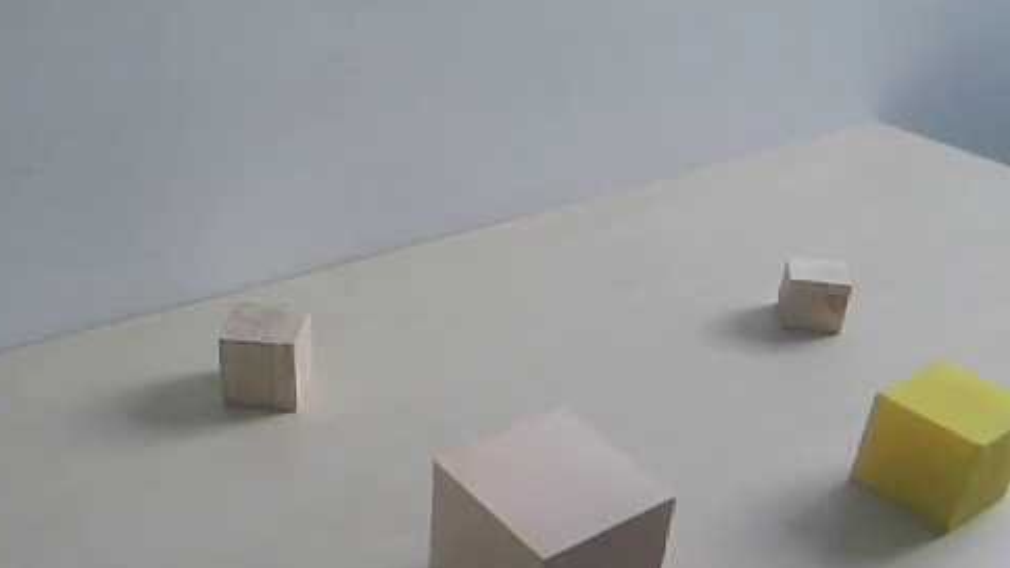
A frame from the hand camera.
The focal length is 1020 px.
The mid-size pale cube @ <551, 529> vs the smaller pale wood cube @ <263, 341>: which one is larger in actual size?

the mid-size pale cube

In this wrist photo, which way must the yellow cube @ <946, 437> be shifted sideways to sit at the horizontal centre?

left

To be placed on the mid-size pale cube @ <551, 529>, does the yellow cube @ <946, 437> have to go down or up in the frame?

down

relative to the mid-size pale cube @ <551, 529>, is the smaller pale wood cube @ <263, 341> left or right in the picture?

left

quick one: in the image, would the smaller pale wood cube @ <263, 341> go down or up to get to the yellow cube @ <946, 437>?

down

